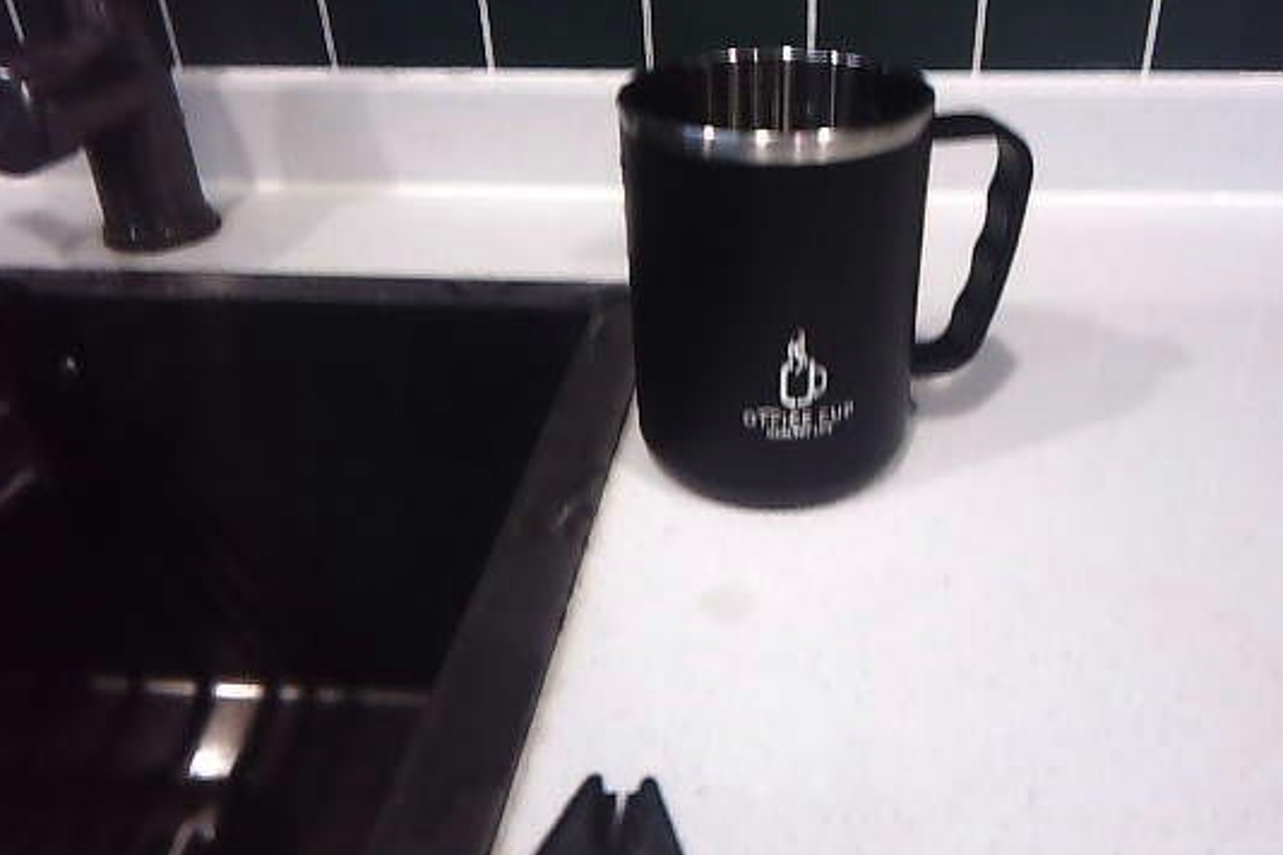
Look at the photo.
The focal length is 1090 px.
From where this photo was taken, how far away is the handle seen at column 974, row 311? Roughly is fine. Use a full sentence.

The handle seen at column 974, row 311 is at a depth of 34 cm.

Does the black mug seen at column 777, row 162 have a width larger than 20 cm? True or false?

False

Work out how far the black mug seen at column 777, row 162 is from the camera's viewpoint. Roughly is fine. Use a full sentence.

The estimated depth of the black mug seen at column 777, row 162 from the camera is 26 cm.

